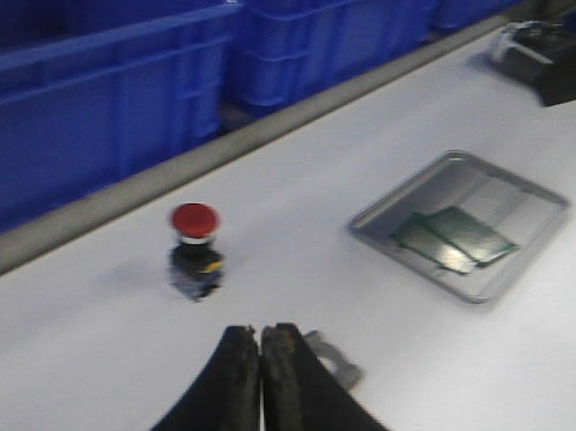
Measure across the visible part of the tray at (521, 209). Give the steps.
True size ≈ 15.1 cm
Edges: (403, 184), (532, 259)
Size in pixels = √((532 - 403)² + (259 - 184)²) = 149 px
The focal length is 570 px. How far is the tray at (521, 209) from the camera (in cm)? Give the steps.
Depth = focal length × true size / size in pixels = 570 × 15.1 / 149 = 57.8 cm
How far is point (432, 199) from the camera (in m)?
0.620
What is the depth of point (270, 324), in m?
0.460
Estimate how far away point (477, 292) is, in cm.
50.9
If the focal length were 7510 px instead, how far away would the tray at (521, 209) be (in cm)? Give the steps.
Depth = focal length × true size / size in pixels = 7510 × 15.1 / 149 = 761.1 cm
